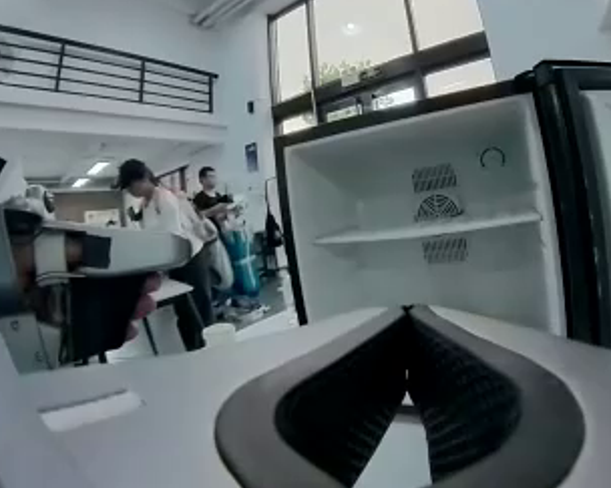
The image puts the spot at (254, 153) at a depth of 4.84m.
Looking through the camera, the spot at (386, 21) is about 3.23m away.
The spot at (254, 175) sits 4.91m from the camera.
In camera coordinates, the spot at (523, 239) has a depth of 0.46m.
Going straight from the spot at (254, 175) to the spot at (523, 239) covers 4.73m.
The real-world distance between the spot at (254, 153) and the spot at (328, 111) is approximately 1.40m.
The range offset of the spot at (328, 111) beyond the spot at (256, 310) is 0.68m.
